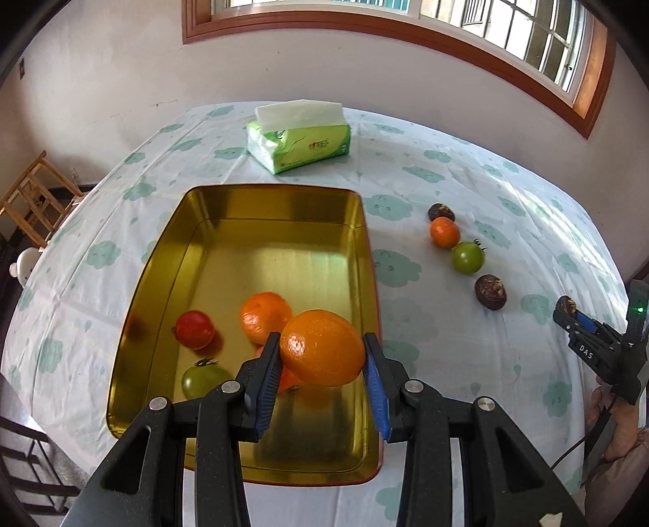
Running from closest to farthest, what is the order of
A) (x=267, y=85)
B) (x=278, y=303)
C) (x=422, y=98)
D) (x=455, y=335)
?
(x=278, y=303)
(x=455, y=335)
(x=422, y=98)
(x=267, y=85)

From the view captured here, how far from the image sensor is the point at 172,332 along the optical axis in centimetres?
16.6

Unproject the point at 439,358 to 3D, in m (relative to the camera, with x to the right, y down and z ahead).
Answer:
(0.100, 0.072, 0.191)

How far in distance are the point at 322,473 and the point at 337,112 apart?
1.345 feet

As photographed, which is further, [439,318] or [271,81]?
[271,81]

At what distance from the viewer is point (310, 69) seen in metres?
0.58

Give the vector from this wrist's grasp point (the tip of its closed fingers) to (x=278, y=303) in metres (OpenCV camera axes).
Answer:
(-0.031, -0.015, 0.044)

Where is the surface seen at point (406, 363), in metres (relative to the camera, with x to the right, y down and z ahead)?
(0.069, 0.072, 0.188)

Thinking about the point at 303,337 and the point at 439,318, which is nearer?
the point at 303,337

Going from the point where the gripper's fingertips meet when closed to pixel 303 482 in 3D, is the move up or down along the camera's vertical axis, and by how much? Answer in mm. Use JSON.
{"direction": "down", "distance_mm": 75}

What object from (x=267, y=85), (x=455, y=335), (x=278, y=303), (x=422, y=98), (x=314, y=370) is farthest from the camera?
(x=267, y=85)

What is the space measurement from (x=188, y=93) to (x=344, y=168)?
0.84 m

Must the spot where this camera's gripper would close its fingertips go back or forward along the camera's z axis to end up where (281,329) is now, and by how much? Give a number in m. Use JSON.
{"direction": "forward", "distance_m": 0.039}

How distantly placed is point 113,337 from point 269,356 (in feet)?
0.64

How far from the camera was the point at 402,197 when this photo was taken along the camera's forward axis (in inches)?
12.18

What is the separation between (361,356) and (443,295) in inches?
6.40

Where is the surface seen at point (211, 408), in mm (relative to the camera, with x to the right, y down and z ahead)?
(-35, 41, 64)

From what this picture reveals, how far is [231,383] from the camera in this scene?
0.08 m

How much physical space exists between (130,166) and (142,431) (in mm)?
494

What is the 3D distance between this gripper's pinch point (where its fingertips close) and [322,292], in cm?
9.2

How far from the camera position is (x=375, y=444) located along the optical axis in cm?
11.6

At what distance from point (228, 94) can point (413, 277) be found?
892mm

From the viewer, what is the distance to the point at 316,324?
4.12 inches

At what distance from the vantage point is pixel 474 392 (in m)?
0.17

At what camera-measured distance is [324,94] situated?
65.2 centimetres

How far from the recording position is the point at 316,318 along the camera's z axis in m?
0.11

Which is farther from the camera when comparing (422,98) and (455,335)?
(422,98)
